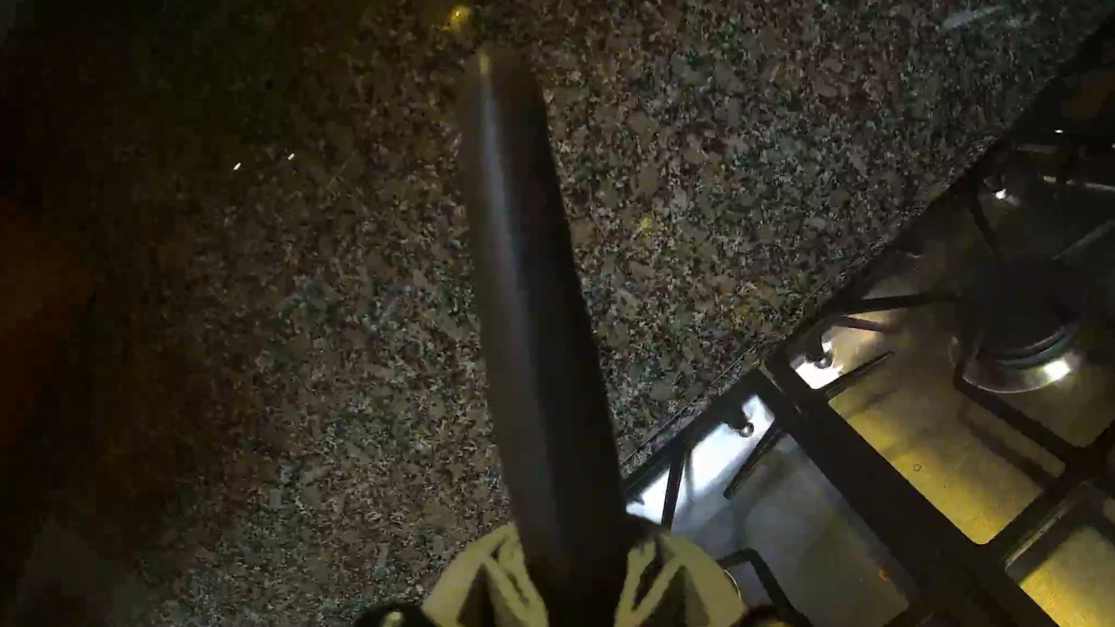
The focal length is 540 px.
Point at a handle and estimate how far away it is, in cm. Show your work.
Position in the image: (554, 433)
Edges: (488, 387), (598, 363)
Apparent span = √((598 − 488)² + (387 − 363)²) = 113 px
Real span ≈ 2.1 cm
Distance from the camera = focal length × real span / apparent span = 540 × 2.1 / 113 = 10.0 cm
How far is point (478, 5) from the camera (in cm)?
35.7
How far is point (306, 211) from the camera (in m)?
0.40
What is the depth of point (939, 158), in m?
0.46
